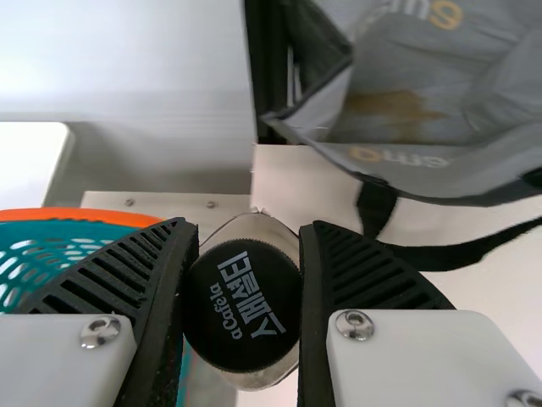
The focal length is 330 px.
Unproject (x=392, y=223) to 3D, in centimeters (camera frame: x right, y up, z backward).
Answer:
(14.0, -2.9, -38.0)

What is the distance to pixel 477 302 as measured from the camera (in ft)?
1.118

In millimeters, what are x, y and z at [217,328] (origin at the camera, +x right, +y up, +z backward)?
(-16, -39, -98)

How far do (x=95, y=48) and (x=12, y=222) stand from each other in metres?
0.314

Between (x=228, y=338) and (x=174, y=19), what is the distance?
0.497 metres

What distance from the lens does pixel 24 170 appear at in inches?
22.33

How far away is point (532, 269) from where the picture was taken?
1.161 feet

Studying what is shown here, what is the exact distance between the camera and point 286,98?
13.98 inches

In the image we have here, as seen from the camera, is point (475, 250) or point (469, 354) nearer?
point (469, 354)

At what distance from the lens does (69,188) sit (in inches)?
25.27

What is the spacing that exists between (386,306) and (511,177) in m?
0.194

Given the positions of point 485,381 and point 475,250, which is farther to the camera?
point 475,250

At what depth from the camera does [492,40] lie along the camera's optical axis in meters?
0.368

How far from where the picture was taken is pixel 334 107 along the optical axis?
0.292m

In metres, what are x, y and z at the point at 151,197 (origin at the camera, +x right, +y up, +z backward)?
(-0.206, 0.002, -0.567)

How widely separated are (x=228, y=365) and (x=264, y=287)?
0.083 ft

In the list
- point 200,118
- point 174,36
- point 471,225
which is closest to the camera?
point 471,225

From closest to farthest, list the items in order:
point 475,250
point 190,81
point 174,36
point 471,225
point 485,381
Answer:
point 485,381 < point 475,250 < point 471,225 < point 174,36 < point 190,81

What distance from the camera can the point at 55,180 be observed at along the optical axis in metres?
0.567

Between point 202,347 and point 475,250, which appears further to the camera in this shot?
point 475,250

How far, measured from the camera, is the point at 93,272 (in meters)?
0.088

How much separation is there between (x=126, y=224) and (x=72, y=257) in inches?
5.67

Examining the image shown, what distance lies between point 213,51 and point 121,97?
21.4 centimetres
